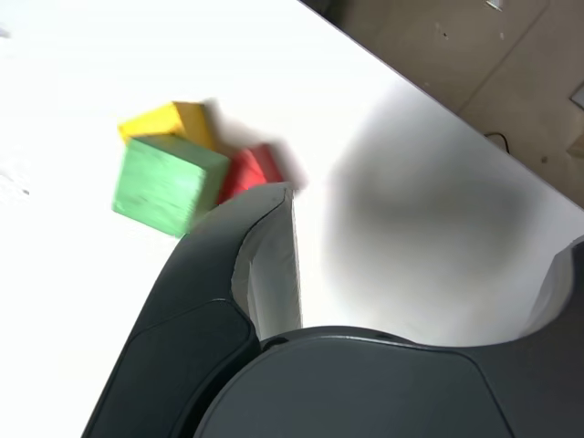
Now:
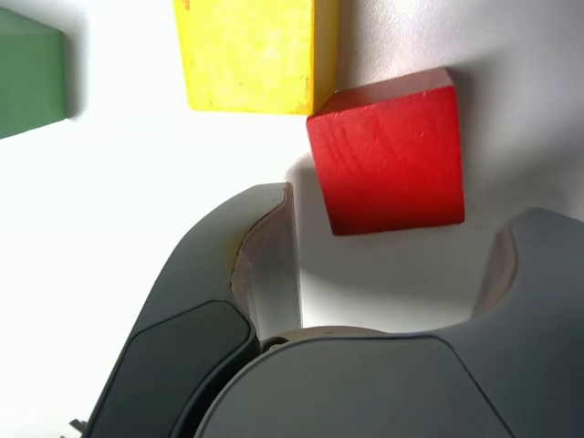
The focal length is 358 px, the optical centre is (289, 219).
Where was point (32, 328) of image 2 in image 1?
[37, 408]
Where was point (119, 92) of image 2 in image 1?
[96, 194]
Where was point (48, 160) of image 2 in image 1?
[51, 250]
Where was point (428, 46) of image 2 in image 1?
[253, 132]
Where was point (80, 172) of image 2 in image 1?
[74, 253]
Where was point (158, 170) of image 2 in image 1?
[126, 237]
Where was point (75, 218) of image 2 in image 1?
[71, 289]
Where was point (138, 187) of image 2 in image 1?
[114, 252]
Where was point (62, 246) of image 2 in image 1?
[62, 316]
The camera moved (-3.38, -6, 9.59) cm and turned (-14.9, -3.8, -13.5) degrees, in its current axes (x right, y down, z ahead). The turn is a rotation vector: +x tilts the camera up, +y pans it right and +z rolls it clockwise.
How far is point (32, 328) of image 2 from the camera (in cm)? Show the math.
Same point in image 1: (37, 408)
Lens distortion: small
Corrected for the turn = (37, 408) rotated by (14.9, 3.8, 13.5) degrees = (65, 245)
Shift in y = 245 − 328 = -83 px
Pixels from centre = 245 − 219 = 26 px
Depth = (focal length × move down − pixels from centre × move ahead) / shift = (358 × (-6) − 26 × 9.59) / (-83) = (-2148 − 249.34) / (-83) = -2397.34 / (-83) = 28.9 cm
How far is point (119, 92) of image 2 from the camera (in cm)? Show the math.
Same point in image 1: (96, 194)
Lens distortion: small
Corrected for the turn = (96, 194) rotated by (14.9, 3.8, 13.5) degrees = (136, 55)
Shift in y = 55 − 92 = -37 px
Pixels from centre = 55 − 219 = -164 px
Depth = (focal length × move down − pixels from centre × move ahead) / shift = (358 × (-6) − (-164) × 9.59) / (-37) = (-2148 − (-1572.76)) / (-37) = -575.24 / (-37) = 15.5 cm
